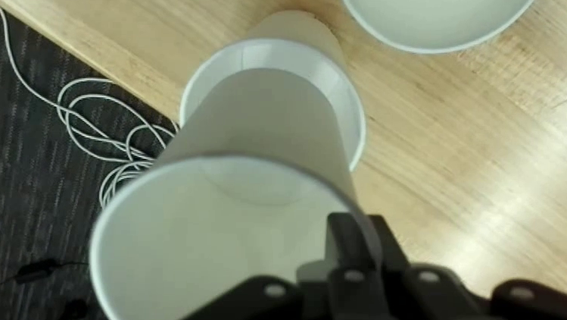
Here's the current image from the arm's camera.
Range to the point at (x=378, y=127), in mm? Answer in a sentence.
The estimated depth of the point at (x=378, y=127) from the camera is 325 millimetres.
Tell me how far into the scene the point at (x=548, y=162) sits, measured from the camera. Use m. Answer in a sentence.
Measured from the camera, the point at (x=548, y=162) is 0.322 metres away.
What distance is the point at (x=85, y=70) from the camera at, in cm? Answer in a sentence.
In camera coordinates, the point at (x=85, y=70) has a depth of 138.4 centimetres.
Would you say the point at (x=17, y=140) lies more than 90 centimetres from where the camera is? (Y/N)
Y
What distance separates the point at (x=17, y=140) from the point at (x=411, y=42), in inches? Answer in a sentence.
The point at (x=17, y=140) and the point at (x=411, y=42) sit about 59.7 inches from each other.
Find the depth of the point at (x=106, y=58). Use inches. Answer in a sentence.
The depth of the point at (x=106, y=58) is 13.0 inches.
